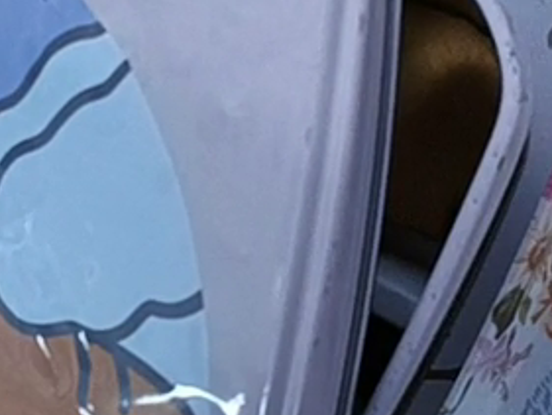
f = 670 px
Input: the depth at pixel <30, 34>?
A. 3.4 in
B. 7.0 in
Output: A.
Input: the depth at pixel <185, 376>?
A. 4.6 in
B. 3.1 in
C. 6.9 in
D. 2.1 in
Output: B.
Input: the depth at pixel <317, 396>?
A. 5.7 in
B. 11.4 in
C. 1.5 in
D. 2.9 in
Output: D.
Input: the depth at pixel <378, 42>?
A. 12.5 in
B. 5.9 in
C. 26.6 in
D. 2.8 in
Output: D.
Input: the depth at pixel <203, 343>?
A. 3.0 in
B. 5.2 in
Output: A.
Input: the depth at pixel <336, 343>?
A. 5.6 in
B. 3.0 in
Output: B.
